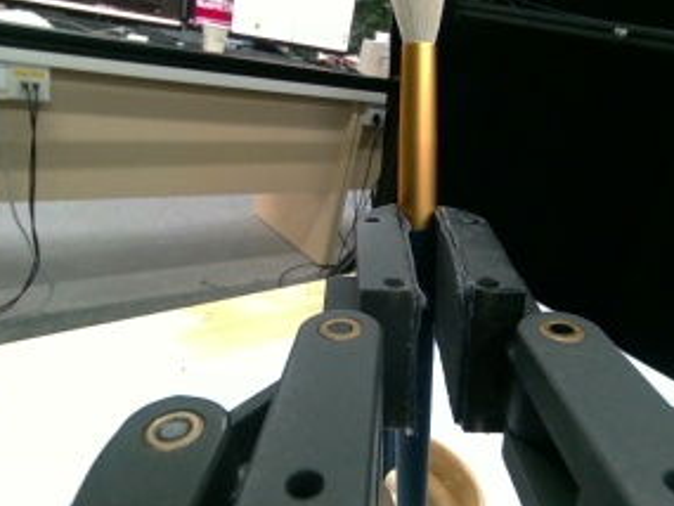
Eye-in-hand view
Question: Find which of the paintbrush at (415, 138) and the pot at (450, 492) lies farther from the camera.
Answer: The pot, it's more distant.

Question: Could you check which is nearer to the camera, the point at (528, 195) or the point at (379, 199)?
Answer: That would be the point at (528, 195).

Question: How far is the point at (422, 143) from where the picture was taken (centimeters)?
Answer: I'd say 11 cm.

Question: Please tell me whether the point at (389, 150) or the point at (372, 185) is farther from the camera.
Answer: I think the point at (372, 185).

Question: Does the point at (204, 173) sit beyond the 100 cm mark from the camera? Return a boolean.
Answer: true

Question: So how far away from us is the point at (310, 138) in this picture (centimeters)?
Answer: It's 185 cm away.

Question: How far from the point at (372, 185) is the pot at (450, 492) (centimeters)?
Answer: That's roughly 185 cm.

